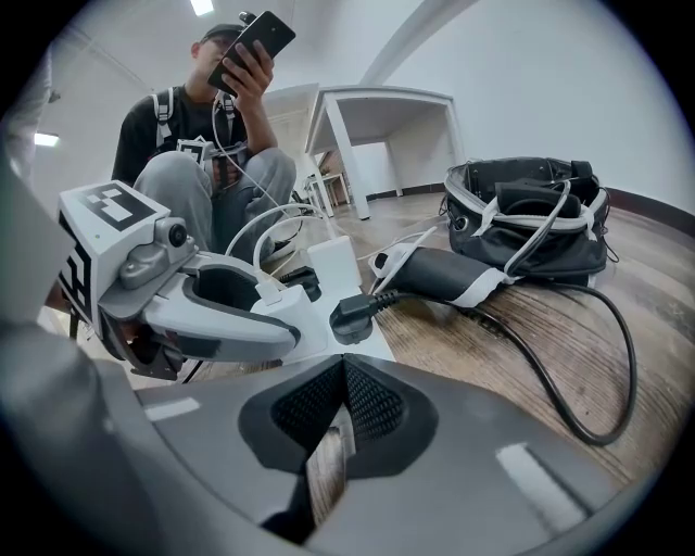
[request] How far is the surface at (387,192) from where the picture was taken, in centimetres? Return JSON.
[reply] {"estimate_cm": 219}
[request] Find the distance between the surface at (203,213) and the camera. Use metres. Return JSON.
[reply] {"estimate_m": 0.29}
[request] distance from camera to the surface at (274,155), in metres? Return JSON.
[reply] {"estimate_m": 0.36}
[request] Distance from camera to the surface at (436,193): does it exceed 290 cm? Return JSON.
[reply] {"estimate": false}
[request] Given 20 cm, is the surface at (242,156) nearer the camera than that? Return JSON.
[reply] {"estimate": false}
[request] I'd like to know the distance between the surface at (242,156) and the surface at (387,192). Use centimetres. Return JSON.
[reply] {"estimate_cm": 221}
